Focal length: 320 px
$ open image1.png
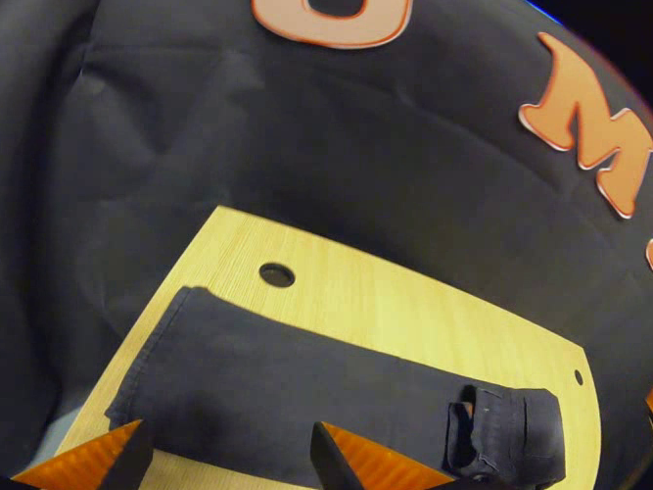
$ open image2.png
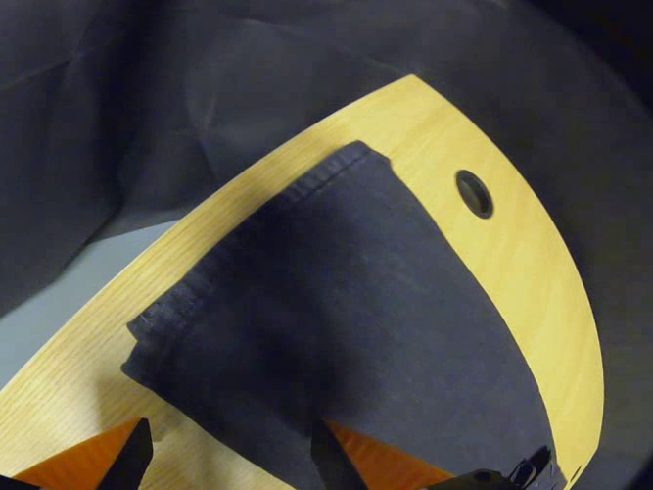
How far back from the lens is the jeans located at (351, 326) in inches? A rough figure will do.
8 in.
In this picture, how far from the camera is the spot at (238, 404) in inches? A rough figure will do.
6 in.
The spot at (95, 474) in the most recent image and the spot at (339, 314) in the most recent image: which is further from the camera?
The spot at (339, 314) in the most recent image.
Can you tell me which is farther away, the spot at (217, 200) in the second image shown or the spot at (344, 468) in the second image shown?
The spot at (217, 200) in the second image shown.
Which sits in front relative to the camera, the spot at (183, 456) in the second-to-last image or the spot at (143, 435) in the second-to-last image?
The spot at (143, 435) in the second-to-last image.
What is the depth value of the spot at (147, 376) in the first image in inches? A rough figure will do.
9 in.
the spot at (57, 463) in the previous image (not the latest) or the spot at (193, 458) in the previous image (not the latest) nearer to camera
The spot at (57, 463) in the previous image (not the latest).
